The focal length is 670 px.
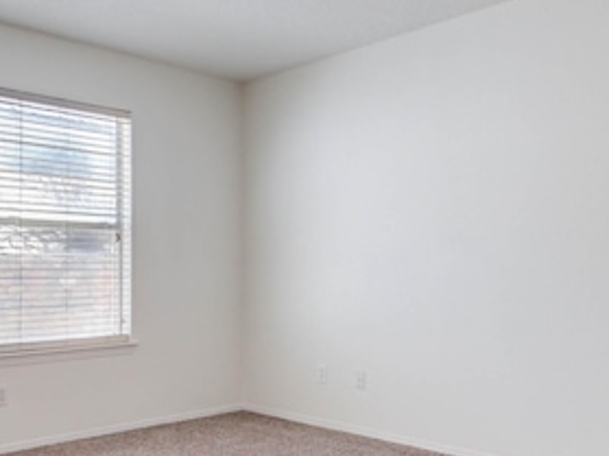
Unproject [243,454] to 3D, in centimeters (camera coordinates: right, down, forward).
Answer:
(-36, 130, 376)

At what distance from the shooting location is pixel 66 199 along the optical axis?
13.2 feet

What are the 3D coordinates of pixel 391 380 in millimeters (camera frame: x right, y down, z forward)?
(521, 954, 4253)

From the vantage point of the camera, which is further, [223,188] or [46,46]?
[223,188]

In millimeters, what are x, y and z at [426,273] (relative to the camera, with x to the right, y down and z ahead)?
(702, 283, 4158)

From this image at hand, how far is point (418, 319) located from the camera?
13.7 ft

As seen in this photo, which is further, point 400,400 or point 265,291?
point 265,291

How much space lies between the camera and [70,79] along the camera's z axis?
13.4 feet

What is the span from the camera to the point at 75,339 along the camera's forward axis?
4007mm

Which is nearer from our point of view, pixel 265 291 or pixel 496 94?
pixel 496 94

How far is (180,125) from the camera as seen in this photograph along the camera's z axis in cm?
473

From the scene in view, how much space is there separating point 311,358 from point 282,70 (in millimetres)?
2055

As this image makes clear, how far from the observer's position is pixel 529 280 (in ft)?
12.3

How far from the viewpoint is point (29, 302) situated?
12.5 feet

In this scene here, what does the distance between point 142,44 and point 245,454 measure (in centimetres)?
259

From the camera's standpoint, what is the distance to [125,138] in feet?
14.4

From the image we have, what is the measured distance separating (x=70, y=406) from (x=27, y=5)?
92.0 inches

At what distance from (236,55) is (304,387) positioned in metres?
2.30

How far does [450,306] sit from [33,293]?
2454mm

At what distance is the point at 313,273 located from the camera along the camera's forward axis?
468 centimetres

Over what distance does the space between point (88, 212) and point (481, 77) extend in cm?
245
